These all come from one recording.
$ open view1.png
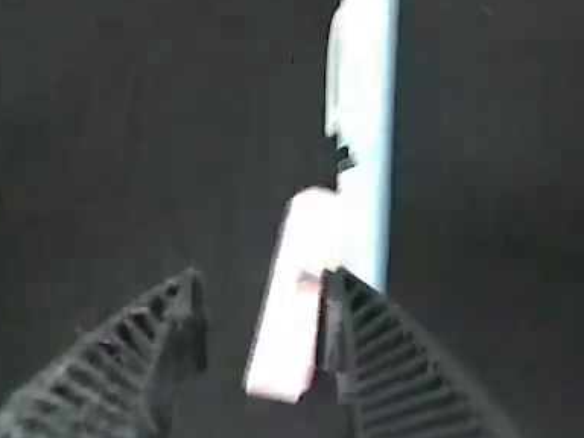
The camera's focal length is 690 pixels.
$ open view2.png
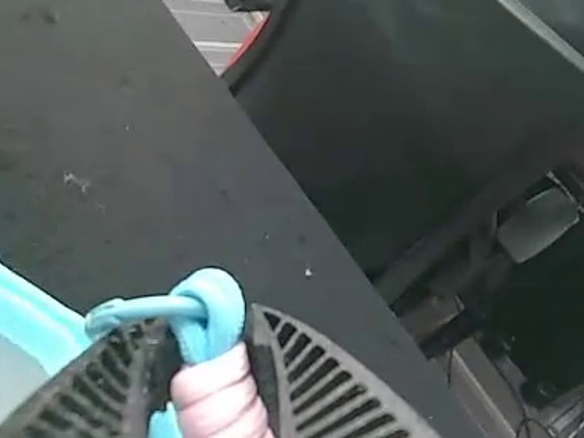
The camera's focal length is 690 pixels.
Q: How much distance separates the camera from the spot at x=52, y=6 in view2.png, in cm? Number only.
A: 57.0
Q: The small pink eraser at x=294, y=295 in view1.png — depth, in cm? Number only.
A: 21.4
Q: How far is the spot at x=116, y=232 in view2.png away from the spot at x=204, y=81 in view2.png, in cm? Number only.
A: 20.5
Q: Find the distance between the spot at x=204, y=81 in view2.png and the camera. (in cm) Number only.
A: 60.9
